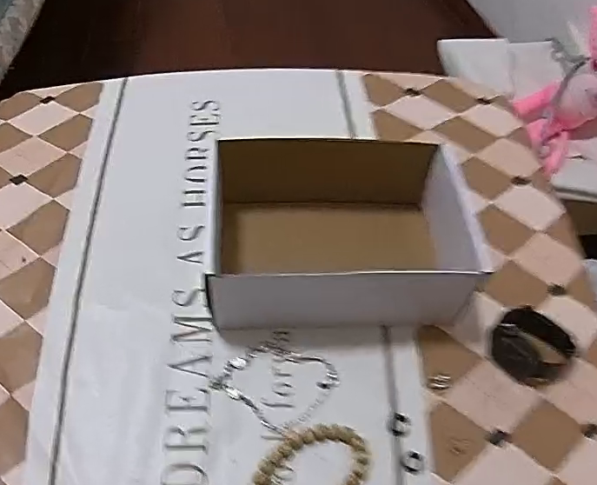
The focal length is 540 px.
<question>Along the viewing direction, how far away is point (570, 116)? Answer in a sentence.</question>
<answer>Point (570, 116) sits about 36.4 inches away.</answer>
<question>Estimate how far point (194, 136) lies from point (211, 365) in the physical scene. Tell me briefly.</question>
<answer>Best guess: 9.1 inches.</answer>
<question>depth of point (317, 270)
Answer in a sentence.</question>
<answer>That's 15.9 inches.</answer>
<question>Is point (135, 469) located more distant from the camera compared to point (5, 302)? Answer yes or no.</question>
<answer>no</answer>
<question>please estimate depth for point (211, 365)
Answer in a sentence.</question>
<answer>I'd estimate 13.9 inches.</answer>
